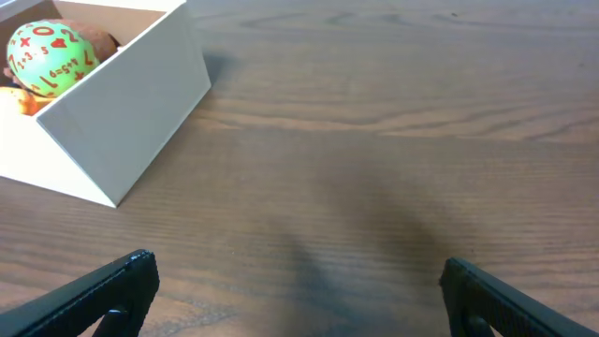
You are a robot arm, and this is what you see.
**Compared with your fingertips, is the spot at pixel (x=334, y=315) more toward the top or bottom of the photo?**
Bottom.

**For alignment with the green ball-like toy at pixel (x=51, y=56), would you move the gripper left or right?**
Left.

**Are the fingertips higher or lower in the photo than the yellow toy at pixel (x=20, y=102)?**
Lower.

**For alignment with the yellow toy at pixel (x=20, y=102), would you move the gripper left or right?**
Left.

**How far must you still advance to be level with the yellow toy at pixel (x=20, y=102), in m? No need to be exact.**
About 0.16 meters.

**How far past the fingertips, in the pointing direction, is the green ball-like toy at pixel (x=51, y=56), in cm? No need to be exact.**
About 19 centimeters.

